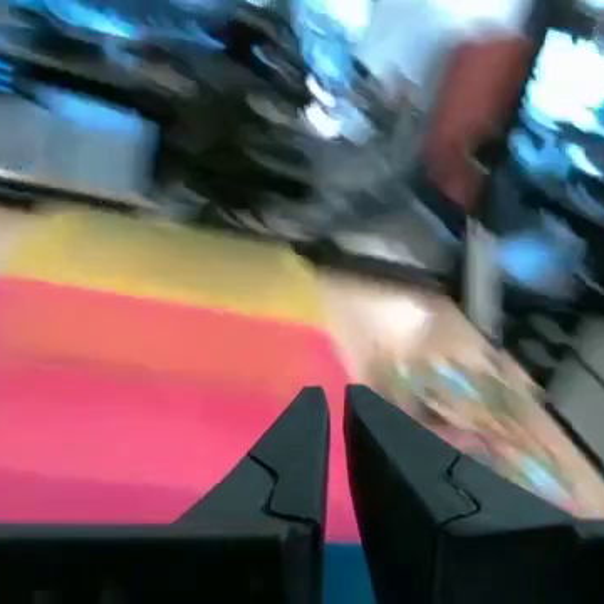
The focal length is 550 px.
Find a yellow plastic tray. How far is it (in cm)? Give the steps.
Pixel: (96, 250)
Edges: (22, 237), (318, 286)
Size in the image = sqrt((318 - 22)^2 + (286 - 237)^2) = 300 px
True size: about 27.3 cm
Distance = focal length * true size / size in the image = 550 * 27.3 / 300 = 50.0 cm
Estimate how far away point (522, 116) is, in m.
0.720
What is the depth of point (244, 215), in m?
0.763
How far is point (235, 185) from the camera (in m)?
0.716
